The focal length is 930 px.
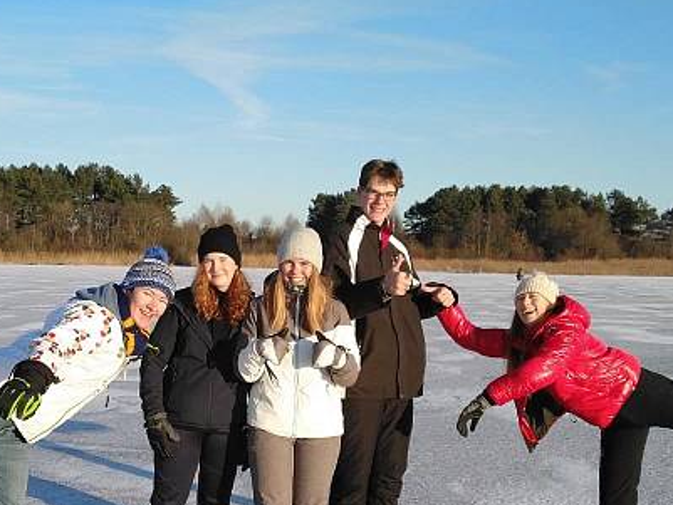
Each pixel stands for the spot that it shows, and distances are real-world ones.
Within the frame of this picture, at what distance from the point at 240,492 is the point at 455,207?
242ft

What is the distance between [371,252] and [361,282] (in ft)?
0.53

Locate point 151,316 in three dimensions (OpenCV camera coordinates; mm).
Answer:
(-672, 233, 3359)

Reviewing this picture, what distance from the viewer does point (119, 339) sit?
3.21 m

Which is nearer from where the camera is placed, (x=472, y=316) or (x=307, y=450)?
(x=307, y=450)

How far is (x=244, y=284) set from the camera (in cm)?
360

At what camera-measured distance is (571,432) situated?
7376mm

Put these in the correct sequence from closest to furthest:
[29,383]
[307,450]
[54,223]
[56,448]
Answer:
[29,383], [307,450], [56,448], [54,223]

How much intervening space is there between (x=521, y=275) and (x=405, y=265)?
575 millimetres

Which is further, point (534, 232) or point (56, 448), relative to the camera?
point (534, 232)

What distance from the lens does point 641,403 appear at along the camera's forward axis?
12.3ft

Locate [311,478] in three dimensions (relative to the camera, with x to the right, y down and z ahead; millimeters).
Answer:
(-93, 838, 3385)

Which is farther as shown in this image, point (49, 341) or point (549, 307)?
point (549, 307)

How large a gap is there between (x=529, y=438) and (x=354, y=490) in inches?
28.9

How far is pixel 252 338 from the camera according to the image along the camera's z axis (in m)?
3.40

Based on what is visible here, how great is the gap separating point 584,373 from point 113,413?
4962mm

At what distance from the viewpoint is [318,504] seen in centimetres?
340

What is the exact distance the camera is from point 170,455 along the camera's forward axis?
3386 millimetres

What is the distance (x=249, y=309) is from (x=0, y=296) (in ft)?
62.1

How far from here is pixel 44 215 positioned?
66.1 metres

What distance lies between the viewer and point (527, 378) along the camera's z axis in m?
3.57

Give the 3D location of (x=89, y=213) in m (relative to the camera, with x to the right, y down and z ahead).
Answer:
(-18.39, -2.82, 69.39)

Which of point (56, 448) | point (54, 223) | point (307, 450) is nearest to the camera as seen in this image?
point (307, 450)
